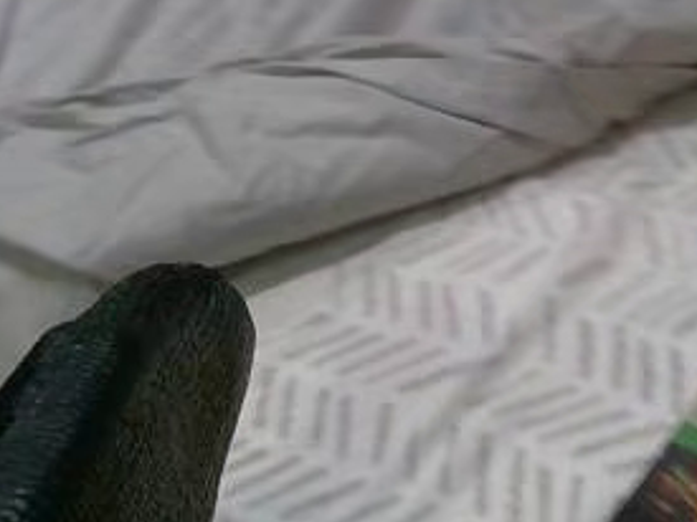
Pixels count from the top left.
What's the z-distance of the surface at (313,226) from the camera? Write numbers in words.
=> Five hundred sixteen millimetres
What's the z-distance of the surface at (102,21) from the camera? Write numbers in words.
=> Seven hundred sixty-seven millimetres
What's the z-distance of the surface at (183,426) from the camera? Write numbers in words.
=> Eighty-seven millimetres
